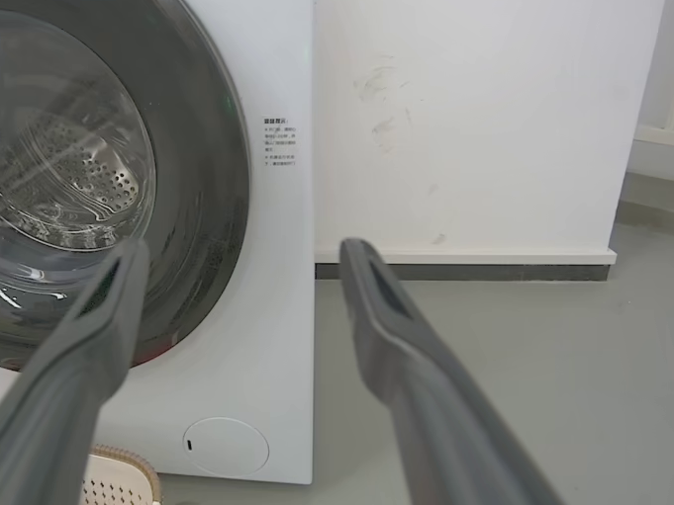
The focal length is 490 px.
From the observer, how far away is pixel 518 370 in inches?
37.70

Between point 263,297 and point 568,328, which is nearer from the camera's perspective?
point 263,297

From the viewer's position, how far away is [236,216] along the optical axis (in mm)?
441

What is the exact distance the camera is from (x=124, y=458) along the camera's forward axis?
54.3 centimetres

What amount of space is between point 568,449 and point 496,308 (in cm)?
36.9

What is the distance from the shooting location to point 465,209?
3.768ft

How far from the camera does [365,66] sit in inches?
39.50

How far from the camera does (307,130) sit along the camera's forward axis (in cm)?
45.1

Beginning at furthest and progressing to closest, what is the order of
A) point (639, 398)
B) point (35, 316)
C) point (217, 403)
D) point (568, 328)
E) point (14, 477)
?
1. point (568, 328)
2. point (639, 398)
3. point (217, 403)
4. point (35, 316)
5. point (14, 477)

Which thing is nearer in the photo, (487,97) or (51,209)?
(51,209)

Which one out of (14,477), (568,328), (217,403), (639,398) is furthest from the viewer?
(568,328)

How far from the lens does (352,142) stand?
1.072m

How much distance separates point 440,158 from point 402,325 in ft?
3.437

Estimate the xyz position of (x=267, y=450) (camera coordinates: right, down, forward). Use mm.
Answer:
(-91, 257, 646)

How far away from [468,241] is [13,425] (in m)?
1.173

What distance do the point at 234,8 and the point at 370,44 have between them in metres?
0.636

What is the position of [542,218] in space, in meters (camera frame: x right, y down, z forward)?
(0.437, -0.076, 1.168)

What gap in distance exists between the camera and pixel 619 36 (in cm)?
100.4

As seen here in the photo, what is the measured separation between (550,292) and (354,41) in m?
0.702

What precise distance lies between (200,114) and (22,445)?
1.249 feet

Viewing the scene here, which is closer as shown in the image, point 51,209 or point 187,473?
point 51,209

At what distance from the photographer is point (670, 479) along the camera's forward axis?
0.767 m

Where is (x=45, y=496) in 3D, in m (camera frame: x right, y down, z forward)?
(-0.038, 0.032, 0.059)
